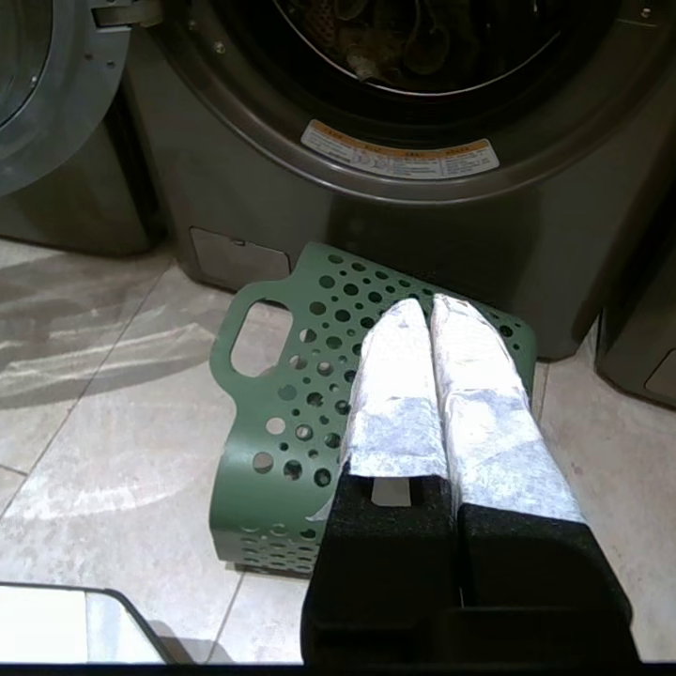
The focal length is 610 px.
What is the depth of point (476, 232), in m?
0.800
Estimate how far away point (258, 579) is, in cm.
78.7
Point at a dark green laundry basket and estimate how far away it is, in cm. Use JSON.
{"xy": [277, 470], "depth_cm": 60.2}
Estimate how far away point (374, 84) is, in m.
0.792
